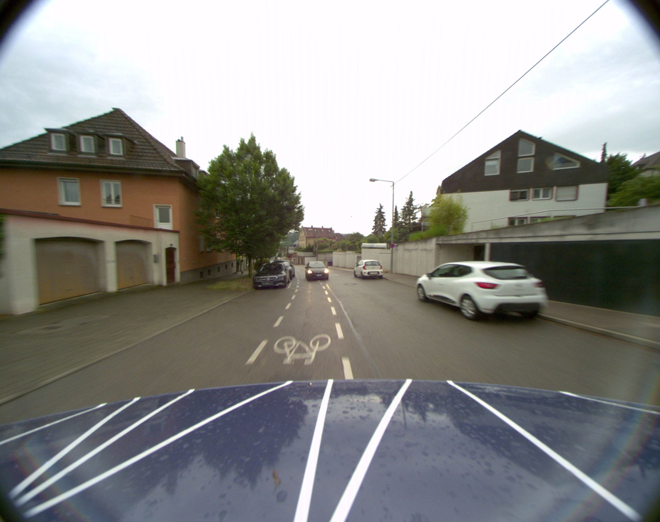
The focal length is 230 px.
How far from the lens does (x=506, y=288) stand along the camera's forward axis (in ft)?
17.2

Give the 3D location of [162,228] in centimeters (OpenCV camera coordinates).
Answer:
(-1000, -207, 1374)

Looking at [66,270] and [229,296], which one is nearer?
[66,270]

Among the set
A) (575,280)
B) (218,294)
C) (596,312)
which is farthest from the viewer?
(218,294)

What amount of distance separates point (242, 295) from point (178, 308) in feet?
11.5

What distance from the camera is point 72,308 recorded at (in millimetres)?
7521

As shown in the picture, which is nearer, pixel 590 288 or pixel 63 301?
pixel 590 288

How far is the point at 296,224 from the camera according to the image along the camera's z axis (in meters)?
17.1

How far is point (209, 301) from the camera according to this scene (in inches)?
374

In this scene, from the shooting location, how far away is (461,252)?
14.9 metres

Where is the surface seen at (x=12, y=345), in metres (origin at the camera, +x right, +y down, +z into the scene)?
(-6.57, 1.69, 4.78)

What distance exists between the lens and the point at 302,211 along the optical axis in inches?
693

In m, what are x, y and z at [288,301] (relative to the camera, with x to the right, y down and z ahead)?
(-1.81, 1.59, 9.87)

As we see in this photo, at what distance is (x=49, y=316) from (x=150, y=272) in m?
5.33

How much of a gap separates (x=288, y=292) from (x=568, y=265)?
1103 cm

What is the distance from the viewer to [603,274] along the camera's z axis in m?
6.52

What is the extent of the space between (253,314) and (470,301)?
6.22 m

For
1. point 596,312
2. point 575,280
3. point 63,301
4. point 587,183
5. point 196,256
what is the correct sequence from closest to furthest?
point 596,312 < point 575,280 < point 63,301 < point 196,256 < point 587,183

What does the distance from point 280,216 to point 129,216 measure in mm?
8506

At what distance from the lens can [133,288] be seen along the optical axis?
1085cm

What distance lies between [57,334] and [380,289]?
11739 mm

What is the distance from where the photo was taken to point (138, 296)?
9995 millimetres

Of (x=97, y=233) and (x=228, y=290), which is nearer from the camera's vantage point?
(x=97, y=233)
